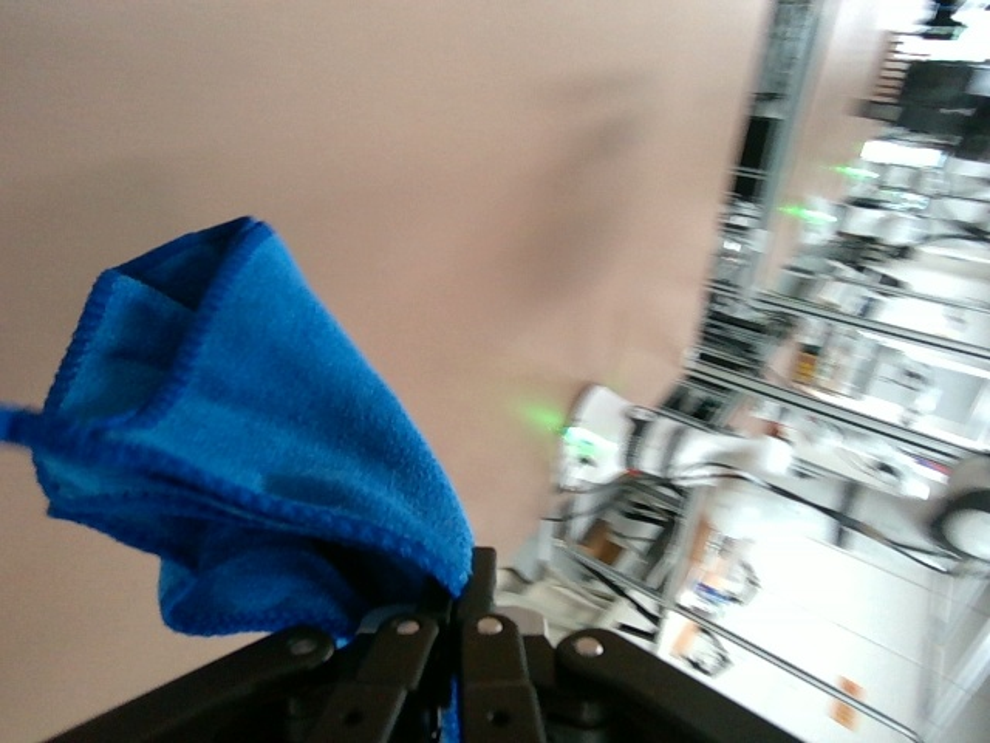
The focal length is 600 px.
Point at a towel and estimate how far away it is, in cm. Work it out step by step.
Position in the image: (249, 435)
Edge pixels: (129, 546), (370, 368)
Apparent size = √((370 − 129)² + (546 − 368)²) = 300 px
Physical size ≈ 6.6 cm
Distance = focal length × physical size ÷ apparent size = 600 × 6.6 ÷ 300 = 13.2 cm
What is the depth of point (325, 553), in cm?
13.5
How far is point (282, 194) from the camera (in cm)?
50.6
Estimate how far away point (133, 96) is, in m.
0.393
